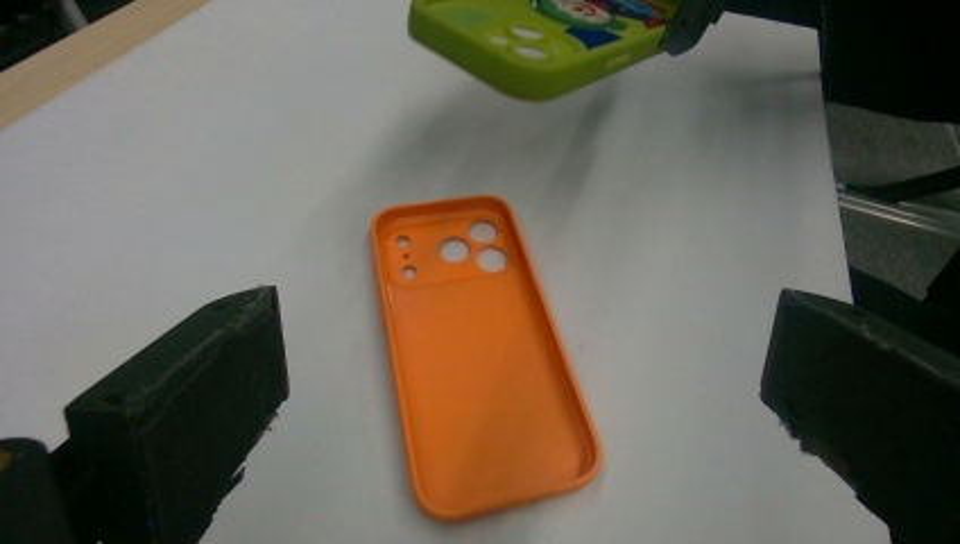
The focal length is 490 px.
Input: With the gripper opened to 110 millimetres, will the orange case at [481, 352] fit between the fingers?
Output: Yes.
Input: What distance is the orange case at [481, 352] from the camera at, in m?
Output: The orange case at [481, 352] sits about 0.225 metres away.
